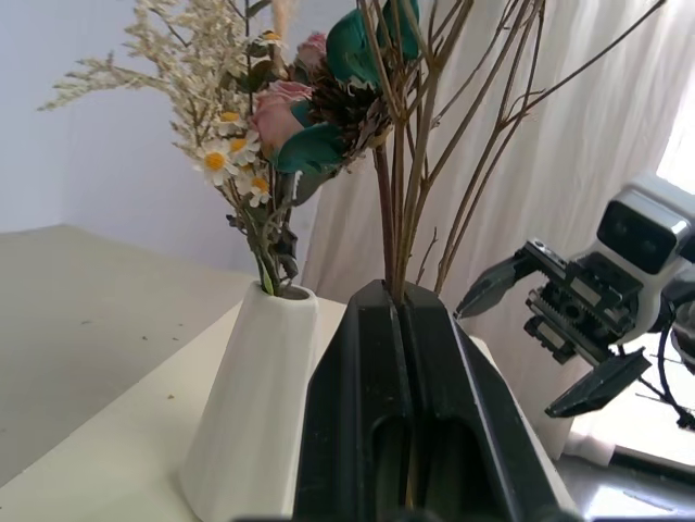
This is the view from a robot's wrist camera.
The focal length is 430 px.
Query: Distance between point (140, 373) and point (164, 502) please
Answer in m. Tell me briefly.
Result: The real-world distance between point (140, 373) and point (164, 502) is approximately 0.156 m.
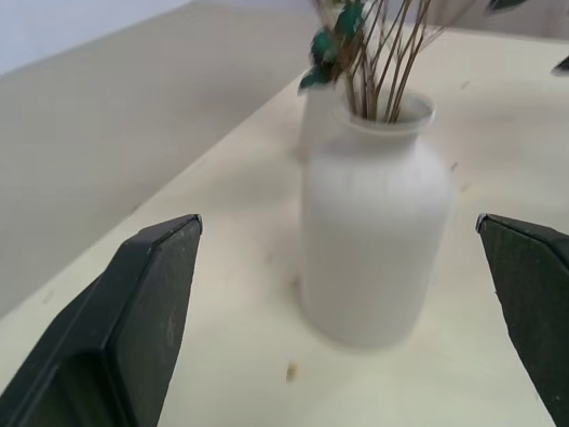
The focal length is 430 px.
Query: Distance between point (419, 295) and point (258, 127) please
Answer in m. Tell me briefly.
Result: The real-world distance between point (419, 295) and point (258, 127) is approximately 0.265 m.
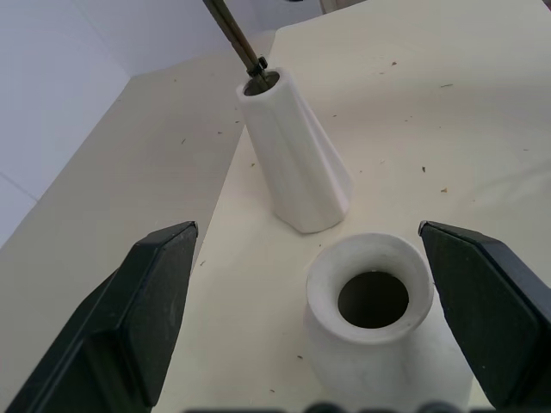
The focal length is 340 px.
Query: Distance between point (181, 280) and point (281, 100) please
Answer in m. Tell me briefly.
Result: The real-world distance between point (181, 280) and point (281, 100) is approximately 0.175 m.
